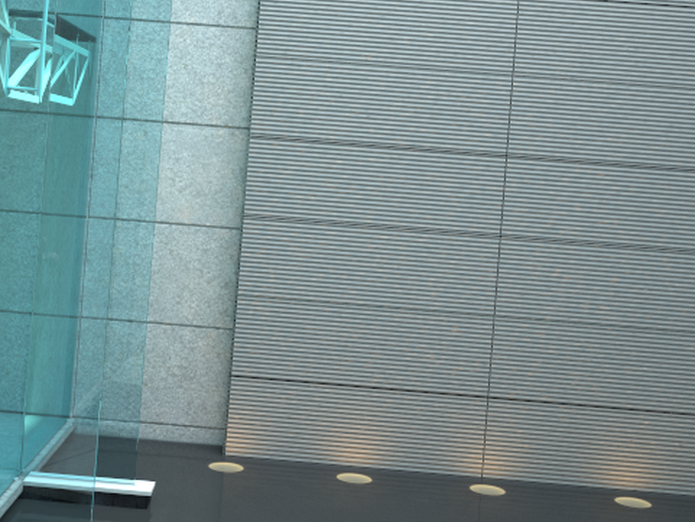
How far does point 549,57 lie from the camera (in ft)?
16.2

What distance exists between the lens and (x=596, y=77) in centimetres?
496

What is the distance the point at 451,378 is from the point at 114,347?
1434 mm

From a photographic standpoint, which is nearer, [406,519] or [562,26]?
[406,519]

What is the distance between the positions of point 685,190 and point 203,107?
6.24 feet

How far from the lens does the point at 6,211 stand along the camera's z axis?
3.21 meters

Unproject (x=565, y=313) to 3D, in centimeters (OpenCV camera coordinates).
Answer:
(83, 19, 502)

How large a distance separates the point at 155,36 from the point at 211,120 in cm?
99

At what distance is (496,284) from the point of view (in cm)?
506

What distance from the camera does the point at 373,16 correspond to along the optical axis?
4898 mm

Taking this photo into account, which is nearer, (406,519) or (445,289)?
(406,519)

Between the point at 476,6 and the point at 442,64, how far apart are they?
26 cm

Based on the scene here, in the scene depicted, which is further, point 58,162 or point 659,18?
point 659,18

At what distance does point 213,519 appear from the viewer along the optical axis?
4.15 m

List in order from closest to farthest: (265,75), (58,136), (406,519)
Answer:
(58,136) → (406,519) → (265,75)

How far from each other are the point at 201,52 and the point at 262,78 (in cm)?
33

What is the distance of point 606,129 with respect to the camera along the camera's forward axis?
4.97 metres

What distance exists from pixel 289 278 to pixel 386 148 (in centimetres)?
63

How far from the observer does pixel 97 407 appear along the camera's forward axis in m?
3.26

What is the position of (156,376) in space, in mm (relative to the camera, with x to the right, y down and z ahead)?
(-768, 464, 5165)

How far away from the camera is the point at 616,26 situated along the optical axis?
16.2 feet

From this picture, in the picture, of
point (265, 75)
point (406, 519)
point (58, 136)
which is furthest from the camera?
point (265, 75)

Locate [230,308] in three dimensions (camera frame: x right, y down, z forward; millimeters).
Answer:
(-471, 190, 5155)
